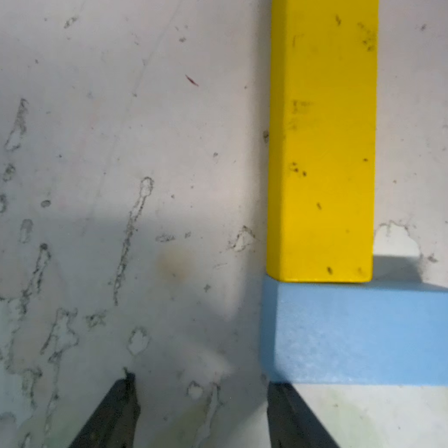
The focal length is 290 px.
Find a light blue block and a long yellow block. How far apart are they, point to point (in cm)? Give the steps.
Light blue block: at (378, 332), depth ≈ 8.7 cm
Long yellow block: at (323, 15), depth ≈ 8.6 cm
Offset in the image plane ≈ 9.0 cm
Depth offset = 8.7 - 8.6 = 0.1 cm
Distance = √(offset in the image plane² + depth offset²) = √(9.0² + 0.1²) = 9.0 cm
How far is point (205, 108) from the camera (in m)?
0.10
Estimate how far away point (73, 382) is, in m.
0.10
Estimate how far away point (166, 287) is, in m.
0.10
